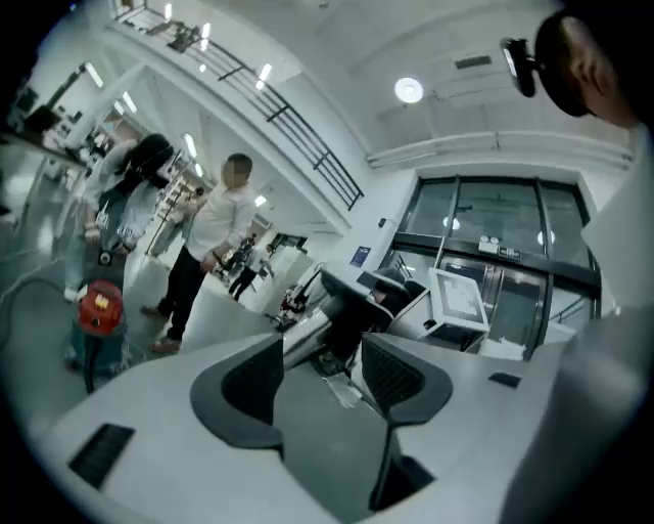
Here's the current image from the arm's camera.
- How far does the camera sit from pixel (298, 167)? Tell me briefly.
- Around 2.5 m.
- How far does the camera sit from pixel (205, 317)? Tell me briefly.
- Around 1.5 m.
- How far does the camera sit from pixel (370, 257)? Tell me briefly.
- Around 2.7 m.
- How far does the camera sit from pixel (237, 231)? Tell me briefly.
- Around 1.0 m.
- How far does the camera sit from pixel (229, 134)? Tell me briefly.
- Around 2.0 m.
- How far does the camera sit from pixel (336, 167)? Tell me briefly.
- Around 3.2 m.
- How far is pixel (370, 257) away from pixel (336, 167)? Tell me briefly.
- Around 2.2 m, point to point.
